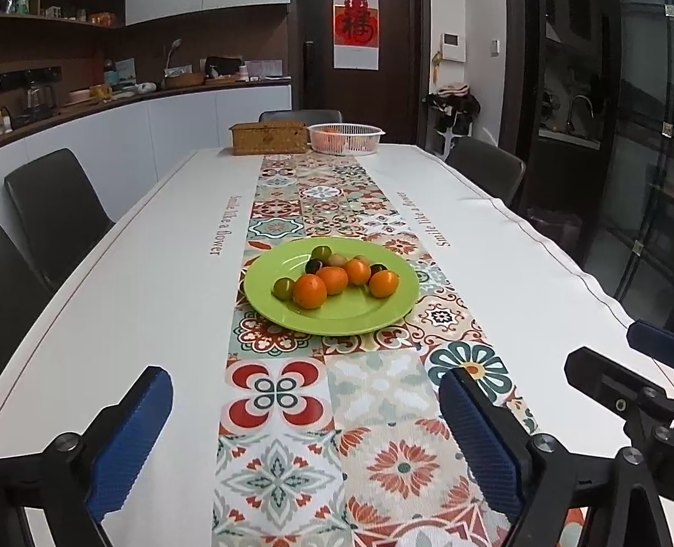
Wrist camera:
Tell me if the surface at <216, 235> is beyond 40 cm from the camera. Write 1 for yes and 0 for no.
1
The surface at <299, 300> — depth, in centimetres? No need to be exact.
~40 cm.
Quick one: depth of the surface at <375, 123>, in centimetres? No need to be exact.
~250 cm.
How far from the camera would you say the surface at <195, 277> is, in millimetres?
~473 mm.
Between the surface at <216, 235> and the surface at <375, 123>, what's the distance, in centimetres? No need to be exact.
~226 cm.
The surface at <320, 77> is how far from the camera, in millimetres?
~2271 mm.
